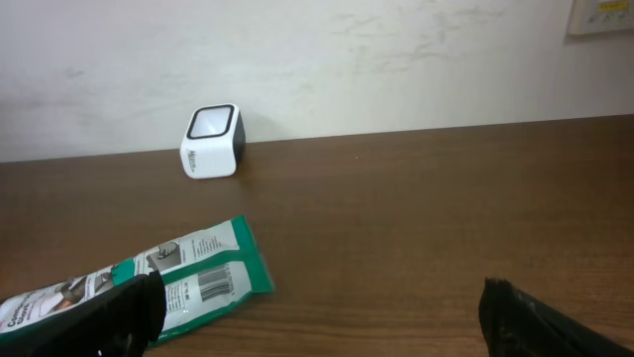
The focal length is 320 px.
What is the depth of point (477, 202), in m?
0.390
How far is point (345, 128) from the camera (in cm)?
61.6
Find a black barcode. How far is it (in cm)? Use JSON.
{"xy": [214, 284], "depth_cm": 30.9}
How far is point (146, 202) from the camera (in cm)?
49.5
